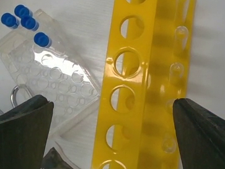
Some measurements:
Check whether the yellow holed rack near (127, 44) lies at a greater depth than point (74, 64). no
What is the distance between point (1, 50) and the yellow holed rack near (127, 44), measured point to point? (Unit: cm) 20.8 cm
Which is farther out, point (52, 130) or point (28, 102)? point (52, 130)
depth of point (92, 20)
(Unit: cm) 33.7 cm
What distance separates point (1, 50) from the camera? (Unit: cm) 35.8 cm
